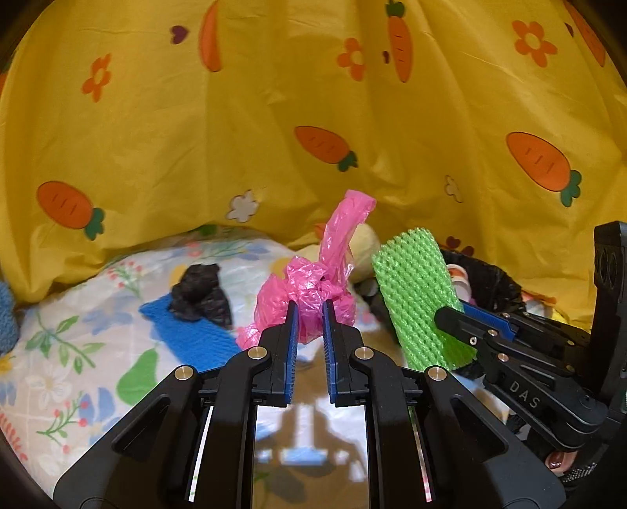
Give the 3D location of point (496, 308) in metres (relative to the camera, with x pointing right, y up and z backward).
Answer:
(0.332, -0.105, -0.321)

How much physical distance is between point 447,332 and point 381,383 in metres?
0.106

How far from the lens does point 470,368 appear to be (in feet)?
0.732

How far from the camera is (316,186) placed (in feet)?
1.875

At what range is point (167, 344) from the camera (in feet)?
0.814

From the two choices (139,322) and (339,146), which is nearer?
(139,322)

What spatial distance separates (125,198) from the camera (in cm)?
29.7

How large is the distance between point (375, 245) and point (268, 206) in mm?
236

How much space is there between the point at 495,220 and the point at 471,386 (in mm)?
337

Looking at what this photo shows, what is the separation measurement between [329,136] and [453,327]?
0.460m

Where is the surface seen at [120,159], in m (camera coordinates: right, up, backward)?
(-0.288, 0.137, -0.258)

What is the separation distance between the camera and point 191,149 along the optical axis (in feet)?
0.972

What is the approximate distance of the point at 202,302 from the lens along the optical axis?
0.288 m

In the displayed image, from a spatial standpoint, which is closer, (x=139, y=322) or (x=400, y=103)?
(x=139, y=322)

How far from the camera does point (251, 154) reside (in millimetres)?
404

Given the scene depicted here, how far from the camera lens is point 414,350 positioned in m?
0.157

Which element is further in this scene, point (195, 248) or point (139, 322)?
point (195, 248)
